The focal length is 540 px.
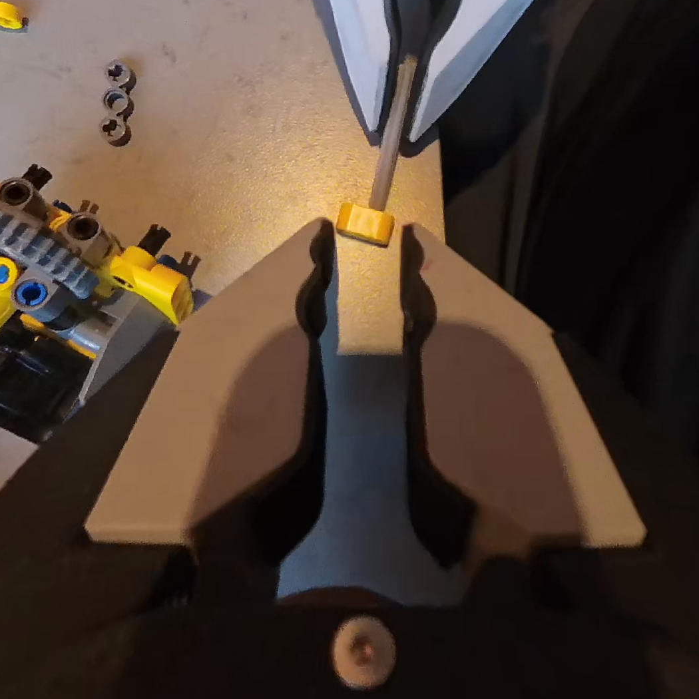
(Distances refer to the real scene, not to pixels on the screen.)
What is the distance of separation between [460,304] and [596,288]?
105 mm

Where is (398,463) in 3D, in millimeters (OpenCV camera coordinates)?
(15, 30, 157)

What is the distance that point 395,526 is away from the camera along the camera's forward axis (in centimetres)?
15.8

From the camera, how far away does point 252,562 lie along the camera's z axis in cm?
7.3

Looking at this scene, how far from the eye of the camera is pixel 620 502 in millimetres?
69

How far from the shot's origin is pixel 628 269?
0.167m

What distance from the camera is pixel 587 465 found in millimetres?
73

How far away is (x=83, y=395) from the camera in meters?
0.123

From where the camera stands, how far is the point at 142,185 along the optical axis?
0.151 m

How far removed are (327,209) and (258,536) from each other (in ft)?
0.334

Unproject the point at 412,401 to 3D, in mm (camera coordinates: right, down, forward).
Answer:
(10, 7, 84)

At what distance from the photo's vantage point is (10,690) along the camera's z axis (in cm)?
5.6

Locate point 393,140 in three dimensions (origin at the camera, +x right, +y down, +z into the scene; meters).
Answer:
(0.013, -0.059, 0.141)

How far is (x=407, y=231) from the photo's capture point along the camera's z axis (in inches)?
4.86
